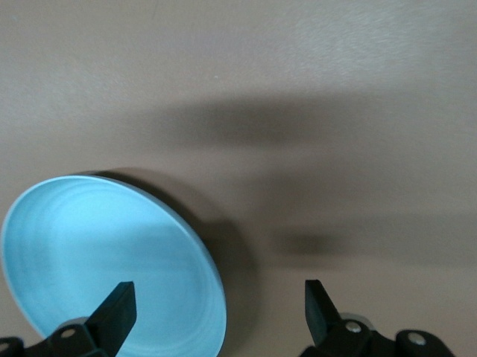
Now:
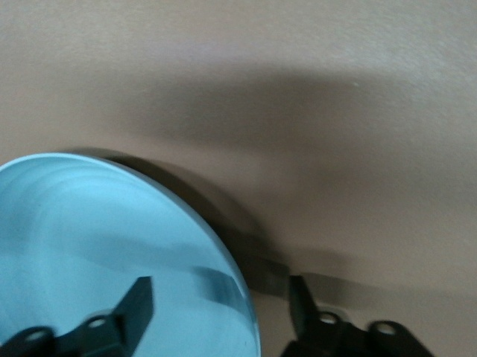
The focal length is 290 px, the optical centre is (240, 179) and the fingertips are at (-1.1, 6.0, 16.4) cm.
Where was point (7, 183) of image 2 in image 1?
[28, 207]
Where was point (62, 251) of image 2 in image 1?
[74, 256]
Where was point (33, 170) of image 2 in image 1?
[46, 193]
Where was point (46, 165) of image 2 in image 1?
[56, 187]
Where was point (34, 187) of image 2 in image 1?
[47, 207]
